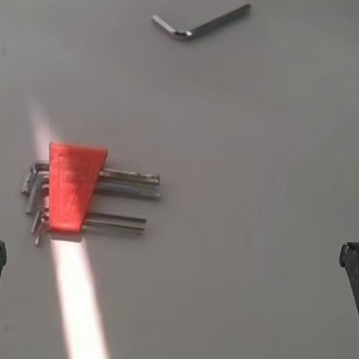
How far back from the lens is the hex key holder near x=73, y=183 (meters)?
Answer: 0.236 meters
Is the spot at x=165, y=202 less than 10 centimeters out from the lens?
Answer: No
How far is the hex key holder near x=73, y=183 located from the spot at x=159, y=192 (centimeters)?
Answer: 4.3 centimeters
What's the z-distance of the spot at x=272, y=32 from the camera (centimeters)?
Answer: 34.5 centimeters
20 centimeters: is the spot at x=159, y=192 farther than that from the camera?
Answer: Yes
